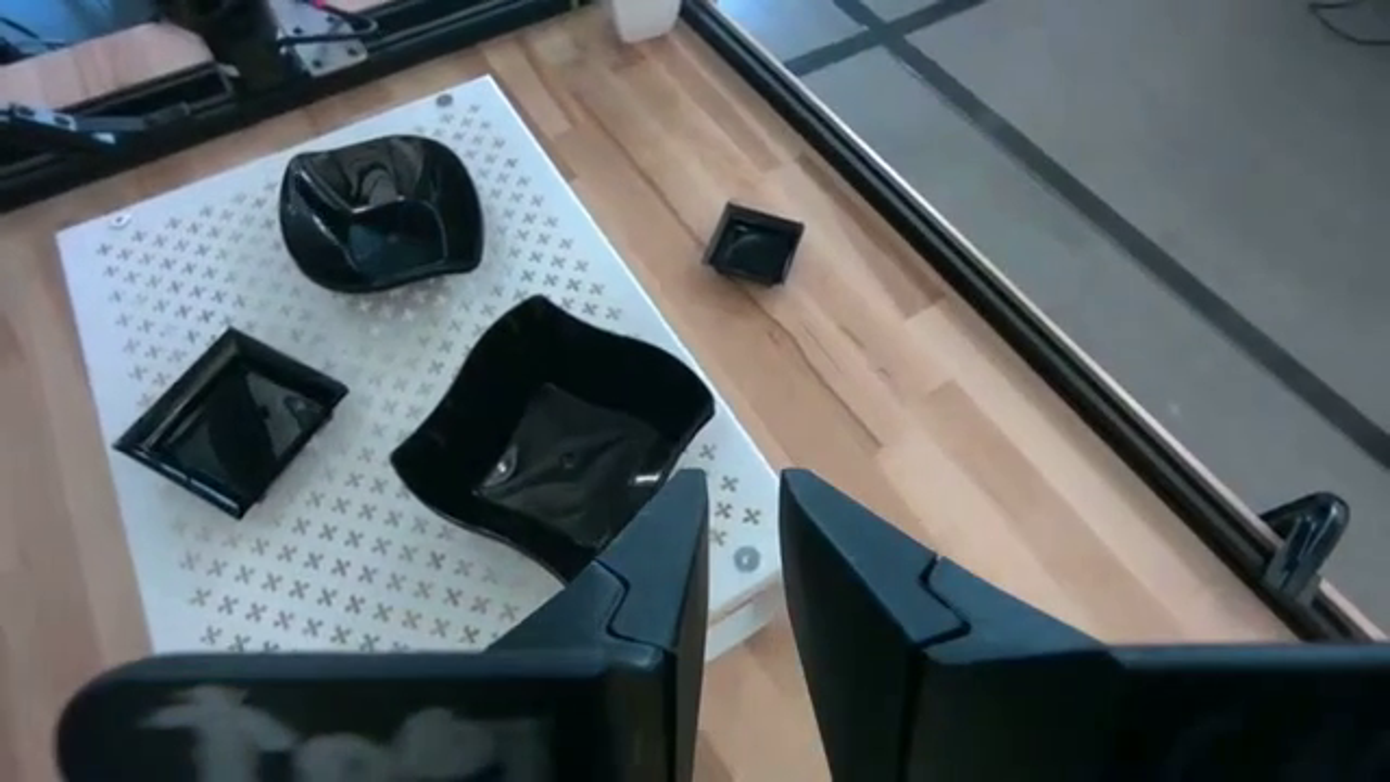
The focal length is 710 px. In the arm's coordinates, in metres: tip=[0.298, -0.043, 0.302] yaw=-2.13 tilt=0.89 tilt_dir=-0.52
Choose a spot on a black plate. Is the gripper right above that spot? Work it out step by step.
Black plate: at (244, 409)
Going straight down, the gripper lands at: (735, 714)
Error right in the image ≈ -0.198 m
Error up in the image ≈ 0.094 m
Image right, in the arm's axes = (cos(yaw), sin(yaw)) = (cos(-2.13), sin(-2.13)) = (-0.531, -0.848)
Image up, in the arm's axes = (-sin(yaw), cos(yaw)) = (0.848, -0.531)
Move = error right × image right + error up × image up = -0.198 × (-0.531, -0.848) + 0.094 × (0.848, -0.531) = (0.185, 0.118) m
Target = tip + move = (0.298, -0.043) + (0.185, 0.118) = (0.483, 0.075) m
Distance to move = √(0.185² + 0.118²) = 0.219 m
Lined up (within 0.02 m)? 0.219 ≥ 0.02, so no
